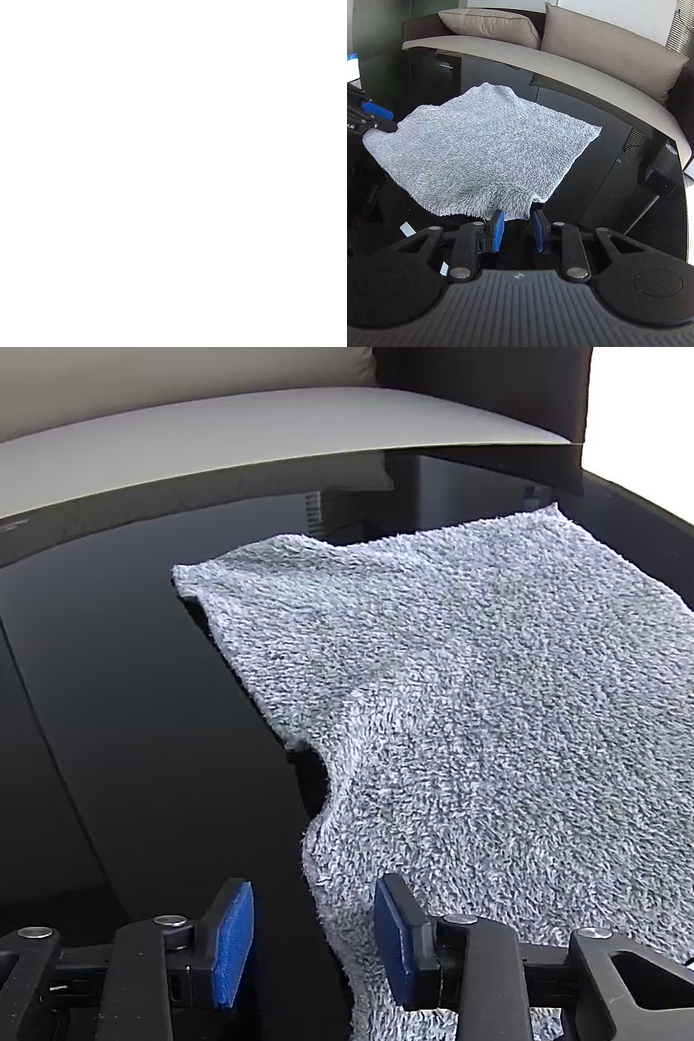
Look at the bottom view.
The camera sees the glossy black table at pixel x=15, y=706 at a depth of 0.259 meters.
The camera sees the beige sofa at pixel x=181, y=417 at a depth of 0.911 meters.
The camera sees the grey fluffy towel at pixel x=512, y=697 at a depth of 0.247 meters.
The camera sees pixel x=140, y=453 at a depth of 0.721 meters.
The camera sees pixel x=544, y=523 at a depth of 0.407 meters.
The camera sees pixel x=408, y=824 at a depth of 0.195 meters.
